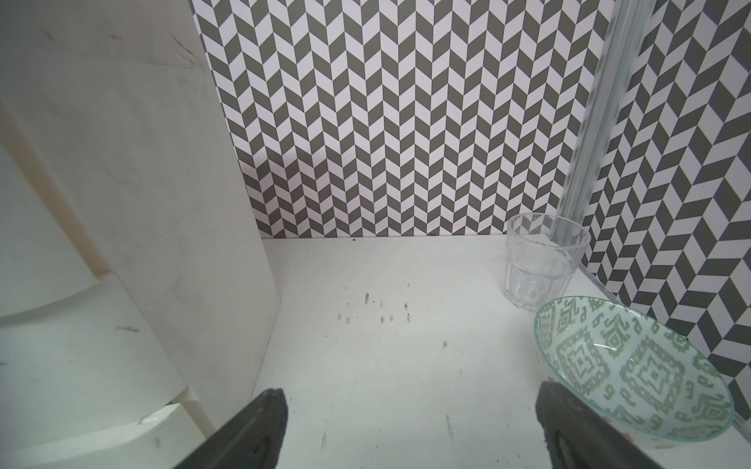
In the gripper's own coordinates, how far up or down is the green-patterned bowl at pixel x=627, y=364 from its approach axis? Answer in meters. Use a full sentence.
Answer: The up/down move of the end effector in its own frame that lines it up with the green-patterned bowl at pixel x=627, y=364 is 0.100 m down.
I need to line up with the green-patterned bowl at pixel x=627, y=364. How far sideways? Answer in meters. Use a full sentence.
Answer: For the fingers to line up with the green-patterned bowl at pixel x=627, y=364, the hand should shift 0.201 m to the right.
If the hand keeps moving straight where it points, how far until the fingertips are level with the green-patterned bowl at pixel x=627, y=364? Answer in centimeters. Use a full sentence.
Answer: Projected onto the approach axis, the distance from the fingertips to the green-patterned bowl at pixel x=627, y=364 comes to 9.8 cm.
